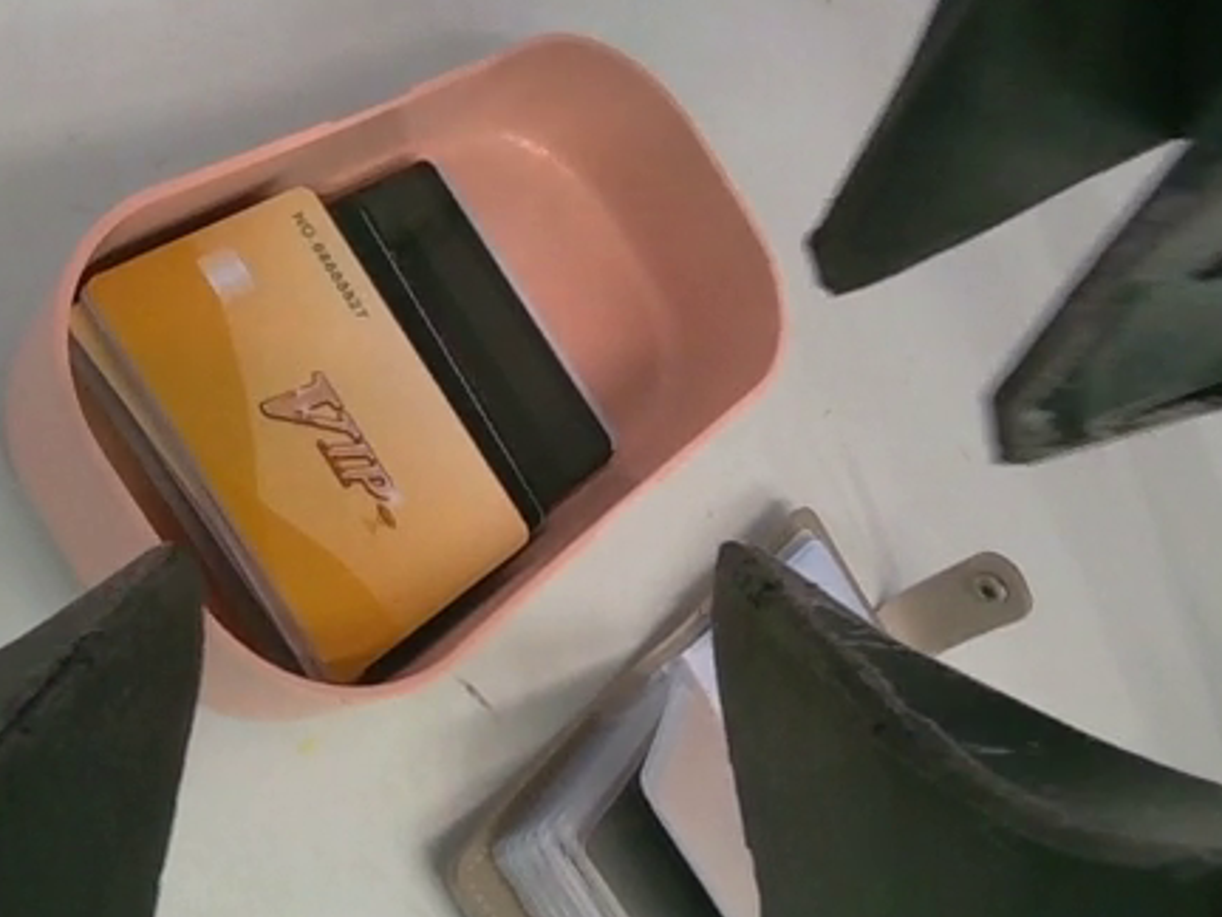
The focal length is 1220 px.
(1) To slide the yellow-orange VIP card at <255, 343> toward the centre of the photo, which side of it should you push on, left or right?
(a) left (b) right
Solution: a
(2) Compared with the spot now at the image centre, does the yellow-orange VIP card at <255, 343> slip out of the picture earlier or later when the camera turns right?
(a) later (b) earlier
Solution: b
